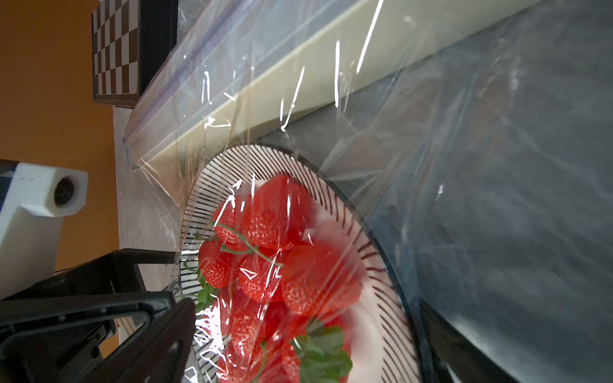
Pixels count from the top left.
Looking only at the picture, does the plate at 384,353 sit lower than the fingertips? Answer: Yes.
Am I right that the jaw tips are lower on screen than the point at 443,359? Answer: No.
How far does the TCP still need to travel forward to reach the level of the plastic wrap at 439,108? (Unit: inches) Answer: Still 1.8 inches.
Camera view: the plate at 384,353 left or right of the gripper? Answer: The answer is right.
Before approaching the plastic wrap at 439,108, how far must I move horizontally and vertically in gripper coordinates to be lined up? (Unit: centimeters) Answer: Aligning the claw with the plastic wrap at 439,108 in the gripper's own frame takes 6.6 centimeters right and 7.3 centimeters up.
